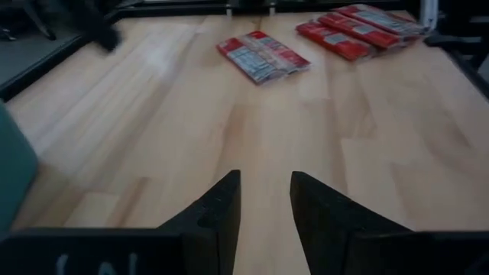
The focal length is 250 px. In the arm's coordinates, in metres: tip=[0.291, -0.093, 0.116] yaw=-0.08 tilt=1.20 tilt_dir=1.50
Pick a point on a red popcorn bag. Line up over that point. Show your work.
Red popcorn bag: at (344, 45)
Spot straight below the gripper: below the picture
Offset right in the picture ≈ 0.154 m
Offset up in the picture ≈ 0.346 m
Picture right, in the arm's axes = (cos(yaw), sin(yaw)) = (cos(-0.08), sin(-0.08)) = (0.997, -0.080)
Picture up, in the arm's axes = (-sin(yaw), cos(yaw)) = (0.080, 0.997)
Move = offset right * picture right + offset up * picture up = 0.154 * (0.997, -0.080) + 0.346 * (0.080, 0.997) = (0.181, 0.333) m
Target = tip + move = (0.291, -0.093) + (0.181, 0.333) = (0.472, 0.240) m
Distance to move = sqrt(0.181^2 + 0.333^2) = 0.379 m
Already lined up (within 0.02 m)? 0.379 >= 0.02, so no
